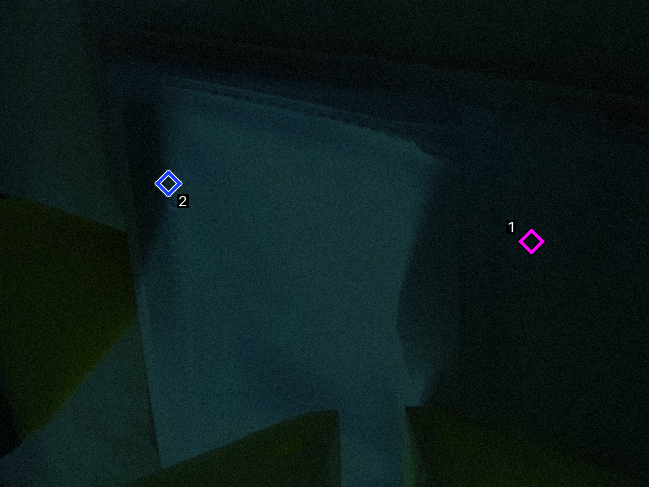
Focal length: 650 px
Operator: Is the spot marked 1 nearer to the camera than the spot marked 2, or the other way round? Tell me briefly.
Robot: The spot marked 1 is closest.
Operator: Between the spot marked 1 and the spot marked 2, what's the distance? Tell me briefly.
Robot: It comes to 2.9 in.
